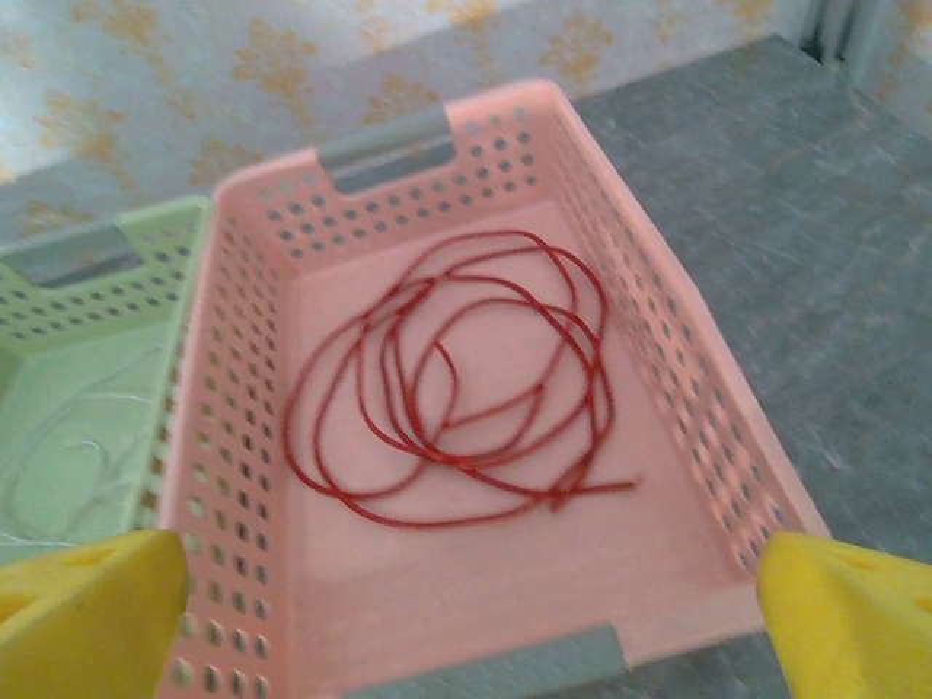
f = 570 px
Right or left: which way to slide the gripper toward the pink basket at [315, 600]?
left
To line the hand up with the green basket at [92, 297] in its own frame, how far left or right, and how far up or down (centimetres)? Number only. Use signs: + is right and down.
(-25.0, 6.2)
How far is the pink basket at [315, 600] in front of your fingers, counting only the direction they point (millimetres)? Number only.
112
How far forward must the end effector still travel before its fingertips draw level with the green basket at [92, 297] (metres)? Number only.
0.279
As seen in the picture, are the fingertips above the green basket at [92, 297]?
no
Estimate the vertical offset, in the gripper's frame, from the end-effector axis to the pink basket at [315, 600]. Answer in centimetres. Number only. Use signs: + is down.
14.5
